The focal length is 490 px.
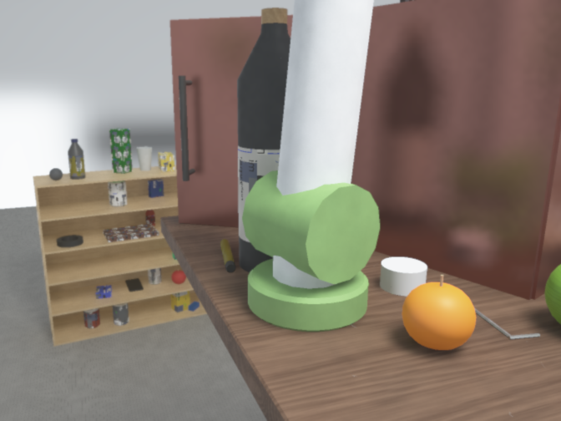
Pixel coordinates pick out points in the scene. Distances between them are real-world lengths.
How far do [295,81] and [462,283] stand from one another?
318mm

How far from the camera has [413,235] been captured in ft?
2.108

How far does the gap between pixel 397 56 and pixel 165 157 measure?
71.89 inches

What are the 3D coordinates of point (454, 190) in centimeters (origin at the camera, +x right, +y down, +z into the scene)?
(20.5, -2.4, 59.0)

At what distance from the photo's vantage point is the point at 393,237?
66.6 cm

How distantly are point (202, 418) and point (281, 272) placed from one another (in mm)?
1434

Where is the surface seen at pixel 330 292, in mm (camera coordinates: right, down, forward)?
(47, 79, 471)

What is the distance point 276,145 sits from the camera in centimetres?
55.8

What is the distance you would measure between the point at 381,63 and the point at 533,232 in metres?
0.274

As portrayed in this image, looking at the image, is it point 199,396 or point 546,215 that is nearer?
point 546,215

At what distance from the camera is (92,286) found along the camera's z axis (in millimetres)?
2425

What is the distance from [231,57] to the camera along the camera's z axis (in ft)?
2.373

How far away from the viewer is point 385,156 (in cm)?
65.5

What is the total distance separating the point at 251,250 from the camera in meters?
0.599

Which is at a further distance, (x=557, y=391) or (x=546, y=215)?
(x=546, y=215)

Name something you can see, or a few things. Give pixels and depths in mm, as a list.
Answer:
- marker [227, 256]: 630 mm
- hex key [504, 332]: 470 mm
- cap [401, 275]: 545 mm

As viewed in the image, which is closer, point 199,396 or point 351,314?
point 351,314

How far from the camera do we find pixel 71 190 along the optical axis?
2.287m
